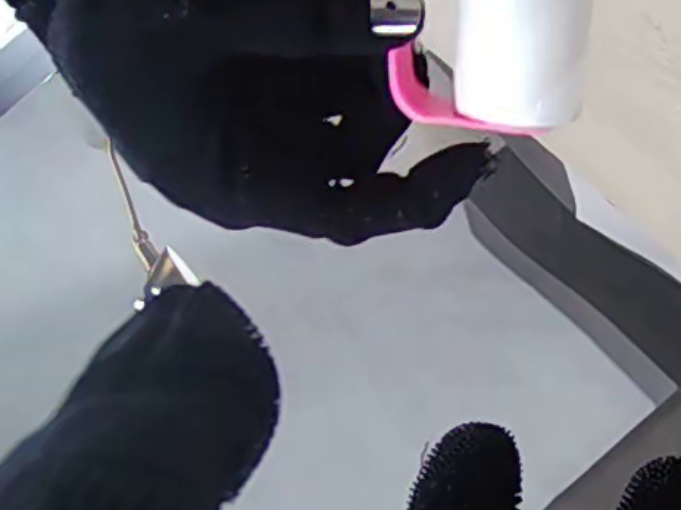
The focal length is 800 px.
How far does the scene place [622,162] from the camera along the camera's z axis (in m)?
0.483

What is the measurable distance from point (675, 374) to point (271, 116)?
0.401 m

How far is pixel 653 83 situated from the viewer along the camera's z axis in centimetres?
36.1

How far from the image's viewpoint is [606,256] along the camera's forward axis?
2.244ft

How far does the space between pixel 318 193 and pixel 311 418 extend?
451mm

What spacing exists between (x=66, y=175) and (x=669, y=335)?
69.5cm

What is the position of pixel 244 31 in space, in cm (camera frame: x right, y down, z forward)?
(-2.4, -6.1, 25.1)

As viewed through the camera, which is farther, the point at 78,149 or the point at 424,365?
the point at 78,149

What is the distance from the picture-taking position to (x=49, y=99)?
1.031 metres

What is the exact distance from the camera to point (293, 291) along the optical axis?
2.772ft

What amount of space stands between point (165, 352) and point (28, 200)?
0.984m

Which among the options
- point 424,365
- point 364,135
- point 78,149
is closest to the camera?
point 364,135

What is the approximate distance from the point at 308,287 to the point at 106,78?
58.3cm

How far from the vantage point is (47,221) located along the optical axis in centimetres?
100.2

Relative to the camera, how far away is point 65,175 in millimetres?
1001

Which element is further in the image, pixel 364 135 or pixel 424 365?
pixel 424 365

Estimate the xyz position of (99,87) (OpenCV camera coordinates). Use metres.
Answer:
(-0.066, -0.046, 0.266)

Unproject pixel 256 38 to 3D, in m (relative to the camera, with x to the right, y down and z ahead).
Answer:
(-0.021, -0.060, 0.252)

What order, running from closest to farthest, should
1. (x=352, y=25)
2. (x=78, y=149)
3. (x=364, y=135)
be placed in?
1. (x=352, y=25)
2. (x=364, y=135)
3. (x=78, y=149)

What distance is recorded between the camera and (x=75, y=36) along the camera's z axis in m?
0.260

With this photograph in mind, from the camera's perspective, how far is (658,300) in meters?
0.616

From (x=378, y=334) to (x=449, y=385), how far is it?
11.0cm
